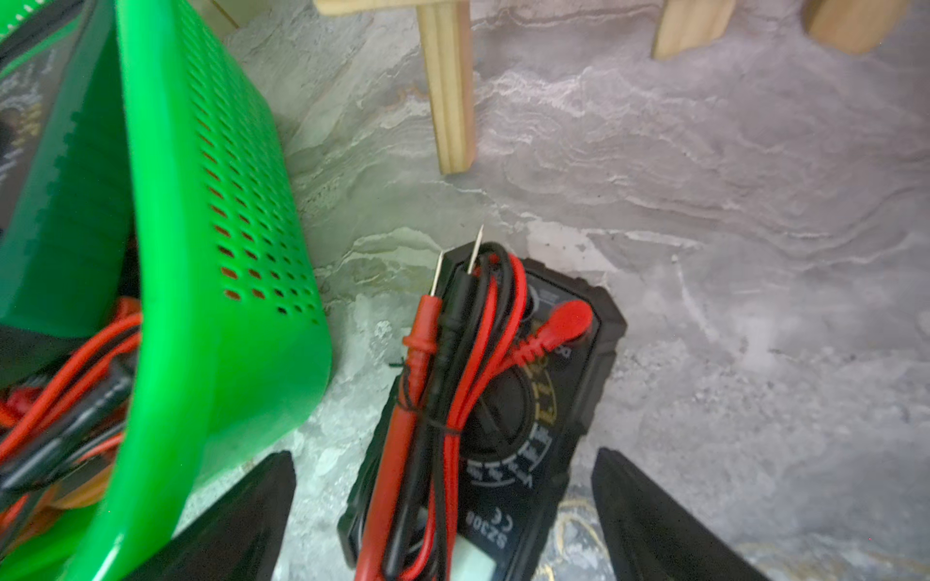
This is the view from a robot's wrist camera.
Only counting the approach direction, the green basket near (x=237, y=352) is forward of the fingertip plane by 1.6 centimetres.
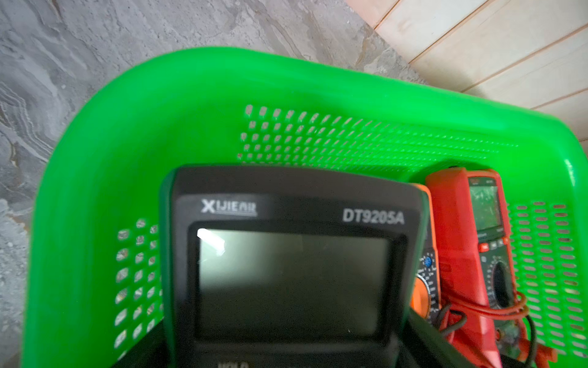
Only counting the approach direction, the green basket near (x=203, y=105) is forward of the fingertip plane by 3.1 centimetres.
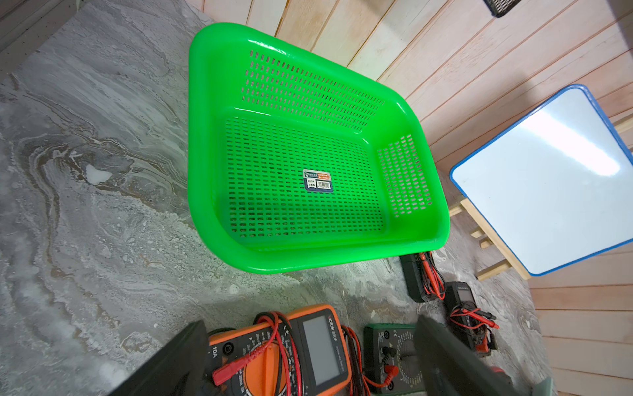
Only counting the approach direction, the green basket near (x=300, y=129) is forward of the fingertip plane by 32.7 centimetres.
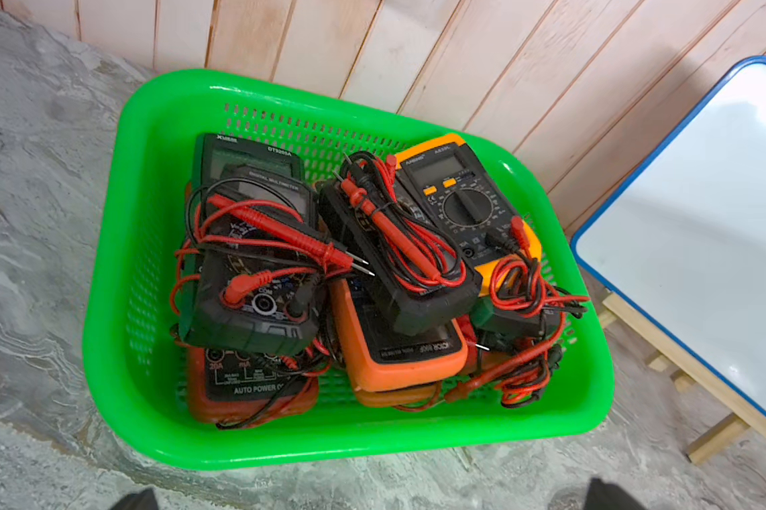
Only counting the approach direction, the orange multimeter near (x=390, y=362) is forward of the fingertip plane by 15.4 centimetres.
